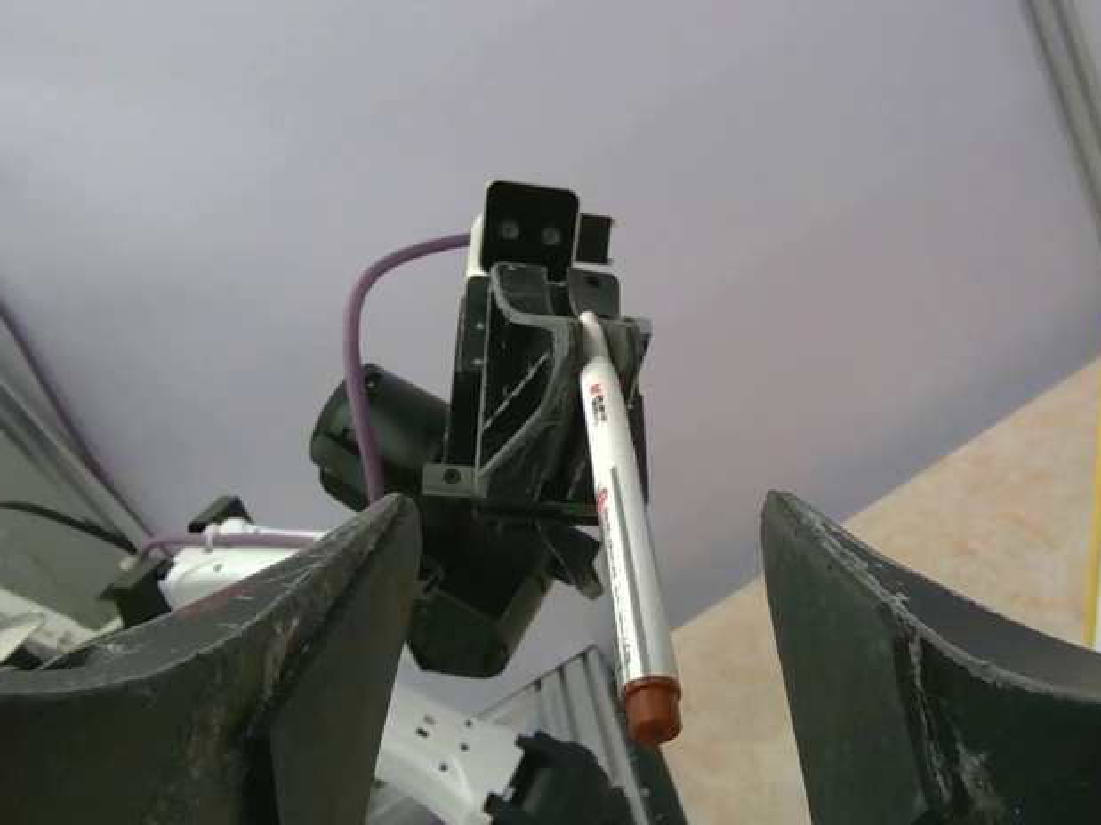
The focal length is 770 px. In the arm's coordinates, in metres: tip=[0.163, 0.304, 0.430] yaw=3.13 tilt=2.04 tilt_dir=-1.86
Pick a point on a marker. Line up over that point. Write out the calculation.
Marker: pixel (646, 648)
Going straight down, the gripper lands at: (616, 549)
Gap right in the image ≈ 0.000 m
Gap up in the image ≈ -0.021 m
Image right, in the arm's axes = (cos(yaw), sin(yaw)) = (cos(3.13), sin(3.13)) = (-1.000, 0.012)
Image up, in the arm's axes = (-sin(yaw), cos(yaw)) = (-0.012, -1.000)
Move = gap right × image right + gap up × image up = 0.000 × (-1.000, 0.012) + (-0.021) × (-0.012, -1.000) = (0.000, 0.021) m
Target = tip + move = (0.163, 0.304) + (0.000, 0.021) = (0.163, 0.325) m
Distance to move = √(0.000² + 0.021²) = 0.021 m
Already lined up (within 0.02 m)? 0.021 ≥ 0.02, so no
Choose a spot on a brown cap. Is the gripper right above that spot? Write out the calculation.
Brown cap: pixel (651, 696)
Going straight down, the gripper lands at: (616, 549)
Gap right in the image ≈ -0.001 m
Gap up in the image ≈ -0.029 m
Image right, in the arm's axes = (cos(yaw), sin(yaw)) = (cos(3.13), sin(3.13)) = (-1.000, 0.012)
Image up, in the arm's axes = (-sin(yaw), cos(yaw)) = (-0.012, -1.000)
Move = gap right × image right + gap up × image up = -0.001 × (-1.000, 0.012) + (-0.029) × (-0.012, -1.000) = (0.001, 0.029) m
Target = tip + move = (0.163, 0.304) + (0.001, 0.029) = (0.164, 0.333) m
Distance to move = √(0.001² + 0.029²) = 0.029 m
Lined up (within 0.02 m)? 0.029 ≥ 0.02, so no
